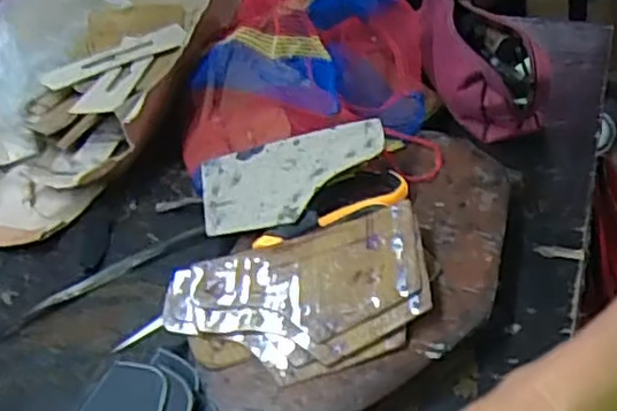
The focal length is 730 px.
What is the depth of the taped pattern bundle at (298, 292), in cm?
42.4
